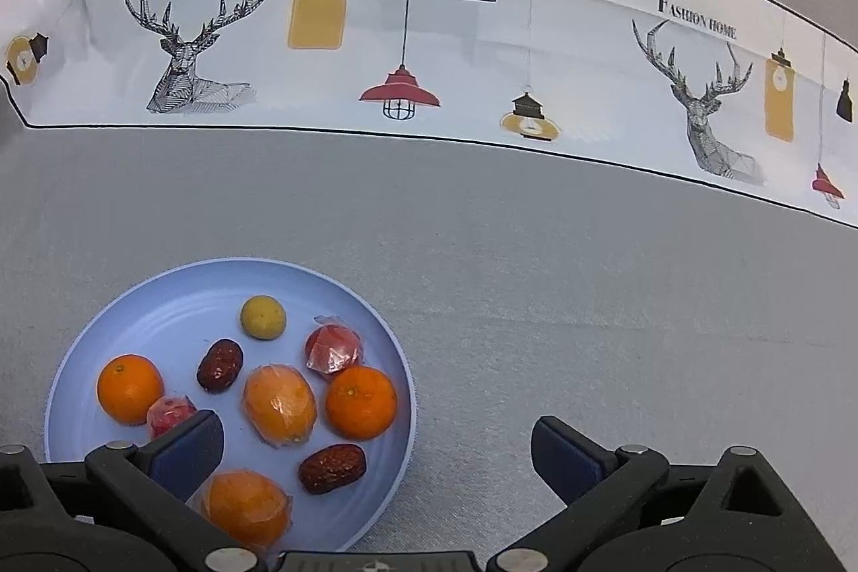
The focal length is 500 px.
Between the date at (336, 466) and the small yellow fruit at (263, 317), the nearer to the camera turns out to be the date.
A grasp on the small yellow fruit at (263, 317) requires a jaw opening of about 1 inch.
